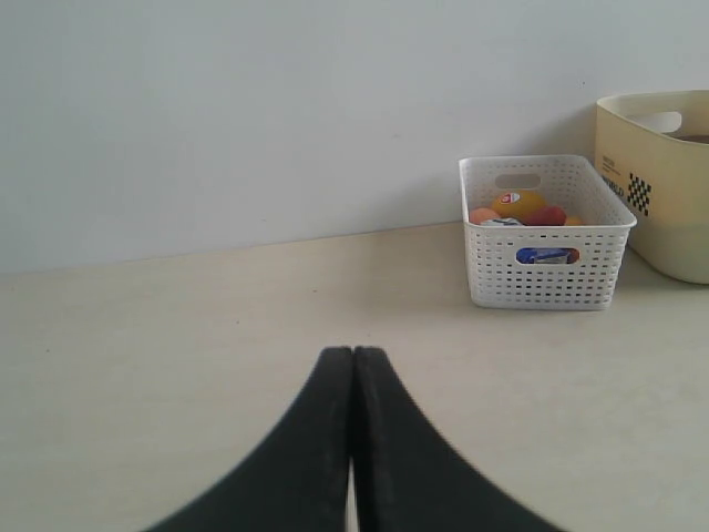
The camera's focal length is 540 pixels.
Question: Looking at this photo, what's the depth of the surface at 312,474?
Answer: 2.7 inches.

Question: What distance separates the surface at 632,114 from the camera?
Answer: 26.2 inches.

Question: Which one is closer up, the surface at 685,108 or the surface at 281,338?
Answer: The surface at 281,338.

Question: Estimate the distance that separates the surface at 281,338 and the surface at 312,474.
Answer: 17.4 inches.

Question: The surface at 632,114 to the surface at 406,368, how far?
Answer: 17.6 inches.

Question: what depth is the surface at 684,89 at
Answer: 26.3 inches.

